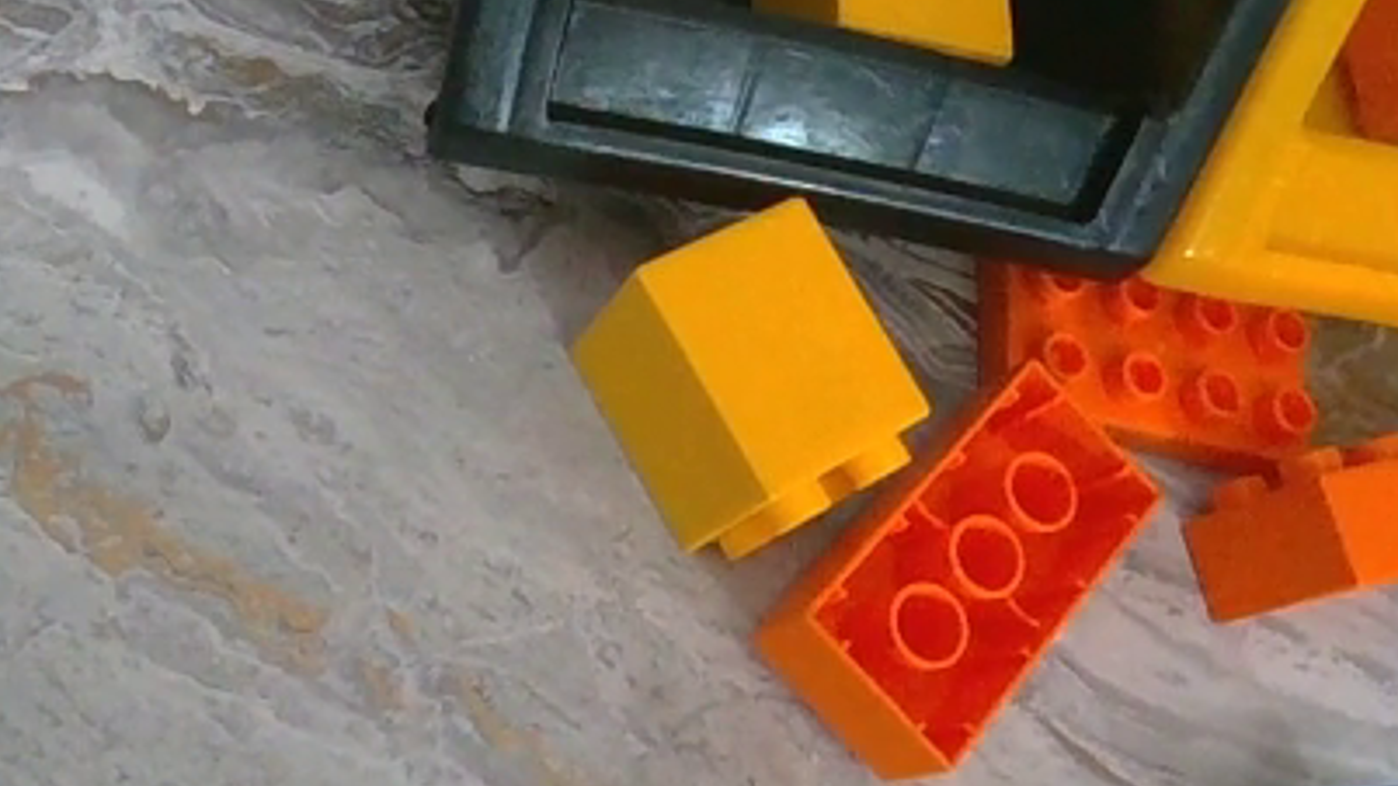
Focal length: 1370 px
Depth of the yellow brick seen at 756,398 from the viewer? It's roughly 19.4 cm from the lens.
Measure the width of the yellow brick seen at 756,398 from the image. I'd say 4.2 cm.
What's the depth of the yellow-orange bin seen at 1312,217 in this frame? It's about 22.1 cm away.
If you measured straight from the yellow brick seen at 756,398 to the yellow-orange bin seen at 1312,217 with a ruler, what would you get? It comes to 10.5 cm.
